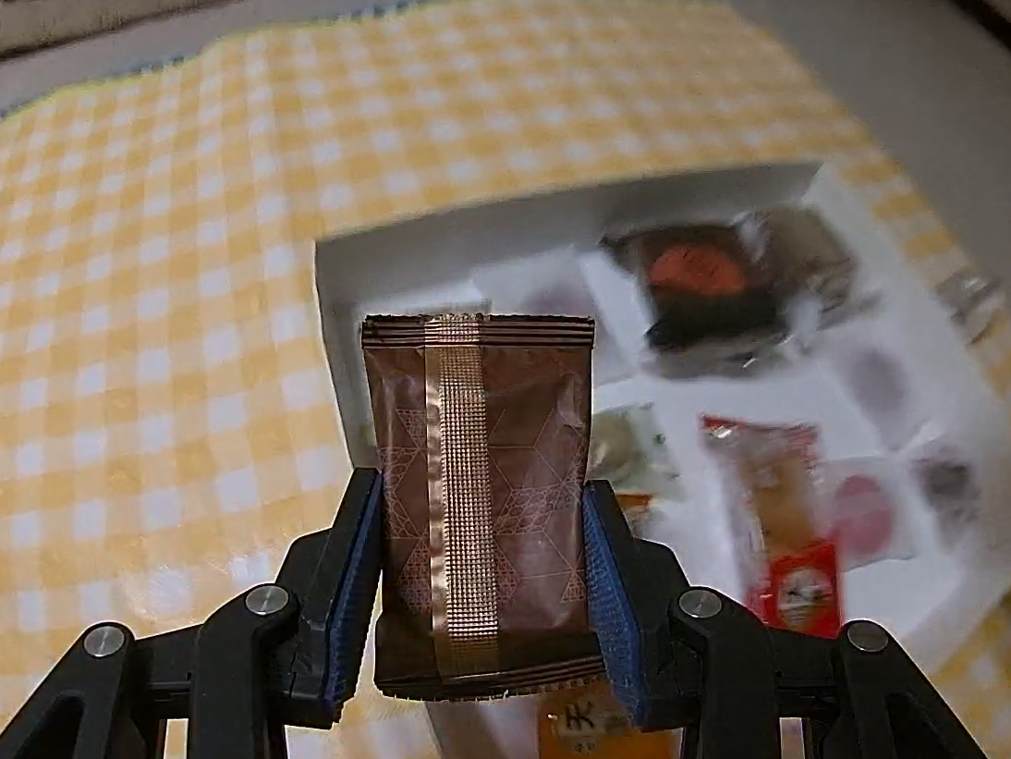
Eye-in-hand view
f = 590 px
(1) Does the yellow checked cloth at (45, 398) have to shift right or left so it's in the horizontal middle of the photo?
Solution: right
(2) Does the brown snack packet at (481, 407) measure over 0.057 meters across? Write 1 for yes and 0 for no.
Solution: 0
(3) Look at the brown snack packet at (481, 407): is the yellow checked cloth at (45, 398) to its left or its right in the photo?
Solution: left
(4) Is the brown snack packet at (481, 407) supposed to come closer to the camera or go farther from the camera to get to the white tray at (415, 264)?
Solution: farther
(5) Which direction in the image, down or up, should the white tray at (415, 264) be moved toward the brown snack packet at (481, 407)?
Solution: down
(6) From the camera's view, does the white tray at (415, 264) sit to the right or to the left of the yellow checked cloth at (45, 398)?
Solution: right
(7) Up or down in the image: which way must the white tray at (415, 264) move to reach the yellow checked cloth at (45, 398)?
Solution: down
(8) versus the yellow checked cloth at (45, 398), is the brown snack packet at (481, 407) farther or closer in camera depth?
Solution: closer
